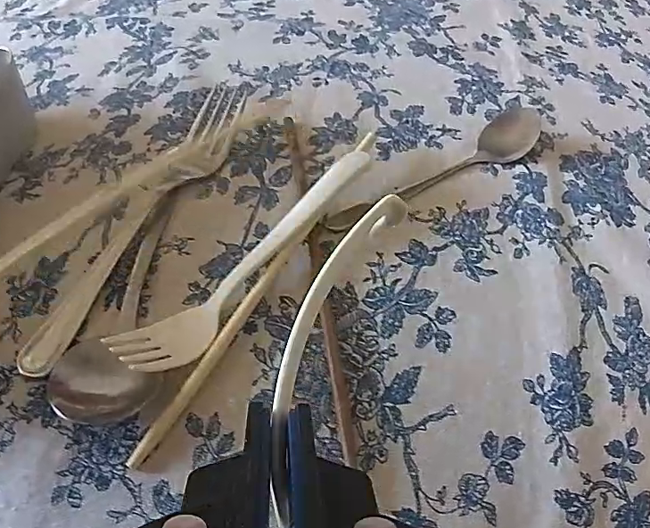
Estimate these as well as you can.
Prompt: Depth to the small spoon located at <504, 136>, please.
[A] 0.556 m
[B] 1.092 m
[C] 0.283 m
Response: [C] 0.283 m

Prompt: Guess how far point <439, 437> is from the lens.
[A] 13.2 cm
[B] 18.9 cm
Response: [B] 18.9 cm

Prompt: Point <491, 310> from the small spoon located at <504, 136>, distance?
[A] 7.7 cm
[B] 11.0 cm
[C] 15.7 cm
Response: [B] 11.0 cm

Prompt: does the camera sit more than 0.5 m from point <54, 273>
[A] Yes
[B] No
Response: [B] No

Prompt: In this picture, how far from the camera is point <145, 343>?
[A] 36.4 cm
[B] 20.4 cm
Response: [B] 20.4 cm

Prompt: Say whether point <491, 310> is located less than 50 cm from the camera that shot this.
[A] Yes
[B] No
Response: [A] Yes

